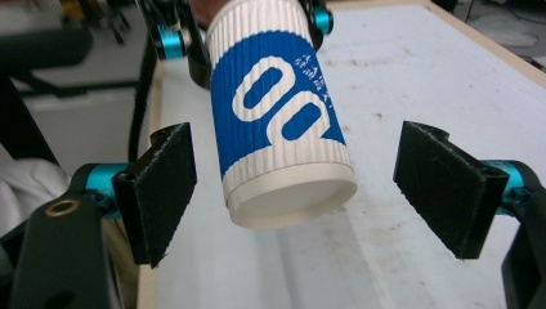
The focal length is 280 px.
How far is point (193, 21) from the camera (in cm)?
13.9
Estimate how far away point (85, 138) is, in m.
1.211
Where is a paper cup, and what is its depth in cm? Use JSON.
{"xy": [287, 170], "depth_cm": 10.5}
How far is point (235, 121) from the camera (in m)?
0.119
